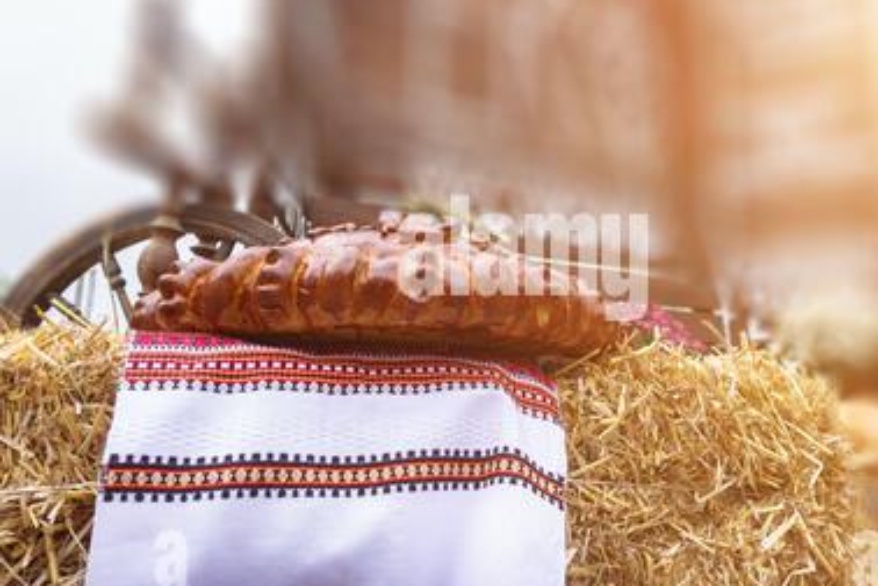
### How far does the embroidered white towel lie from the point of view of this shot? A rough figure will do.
Maybe 113 cm.

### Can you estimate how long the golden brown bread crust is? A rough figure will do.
35 cm end to end.

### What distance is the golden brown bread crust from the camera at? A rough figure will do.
Roughly 113 cm.

